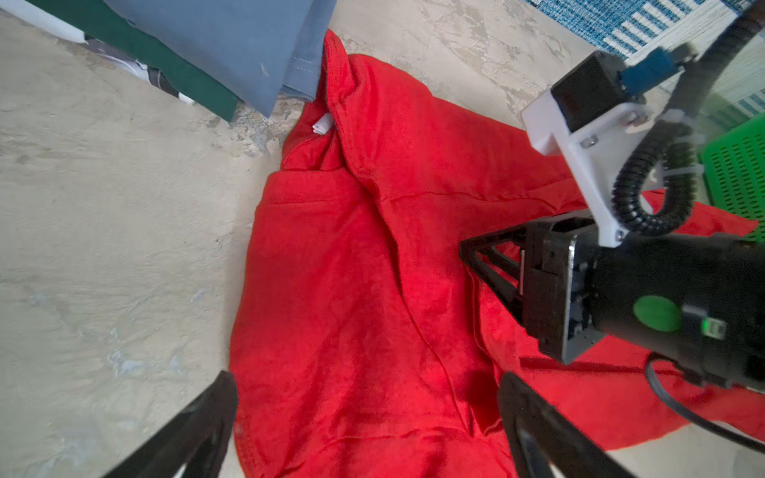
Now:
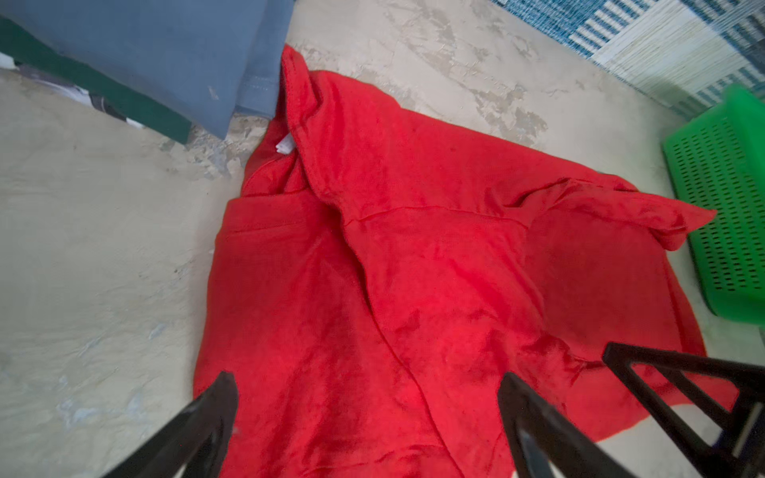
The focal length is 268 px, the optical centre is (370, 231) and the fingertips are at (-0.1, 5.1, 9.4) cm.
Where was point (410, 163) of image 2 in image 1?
[439, 150]
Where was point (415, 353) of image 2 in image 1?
[442, 336]
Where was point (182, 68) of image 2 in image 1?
[239, 45]
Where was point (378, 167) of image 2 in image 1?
[409, 150]
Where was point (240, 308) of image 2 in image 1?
[276, 278]
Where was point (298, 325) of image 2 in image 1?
[329, 298]
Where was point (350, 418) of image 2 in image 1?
[377, 391]
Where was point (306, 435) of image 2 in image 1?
[333, 405]
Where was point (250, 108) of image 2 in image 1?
[294, 88]
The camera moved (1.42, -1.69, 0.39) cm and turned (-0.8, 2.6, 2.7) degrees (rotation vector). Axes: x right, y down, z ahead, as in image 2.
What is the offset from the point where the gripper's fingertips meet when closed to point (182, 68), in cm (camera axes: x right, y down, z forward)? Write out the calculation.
Match in image 1: (239, 45)
Lens distortion: small
With the camera's turn undone = (239, 45) rotated by (0.8, -2.6, -2.7) degrees = (213, 42)
Shift in x = 213 − 182 = 31 px
Pixels from centre = 213 − 370 = -157 px
Depth = (focal length × move right − pixels from centre × move ahead) ÷ shift = (268 × 1.42 − (-157) × 0.39) ÷ 31 = (380.56 − (-61.23)) ÷ 31 = 441.79 ÷ 31 = 14.3 cm
Right of the camera ≈ -10.1 cm
Down from the camera ≈ -8.2 cm
From the fingertips = (right, down, depth) − fingertips = (-10.1, -8.2, 14.3) − (-0.1, 5.1, 9.4) = (-10.0, -13.3, 4.9) cm
Is that point where the fingertips would close? no
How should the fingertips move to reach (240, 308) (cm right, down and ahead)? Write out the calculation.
Match in image 1: (276, 278)
Lens distortion: small
With the camera's turn undone = (276, 278) rotated by (0.8, -2.6, -2.7) degrees = (265, 280)
Shift in y = 280 − 308 = -28 px
Pixels from centre = 280 − 231 = 49 px
Depth = (focal length × move down − pixels from centre × move ahead) ÷ shift = (268 × (-1.69) − 49 × 0.39) ÷ (-28) = (-452.92 − 19.11) ÷ (-28) = -472.03 ÷ (-28) = 16.9 cm
Right of the camera ≈ -8.2 cm
Down from the camera ≈ 4.5 cm
From the fingertips = (right, down, depth) − fingertips = (-8.2, 4.5, 16.9) − (-0.1, 5.1, 9.4) = (-8.1, -0.6, 7.5) cm
Is that point where the fingertips would close? no
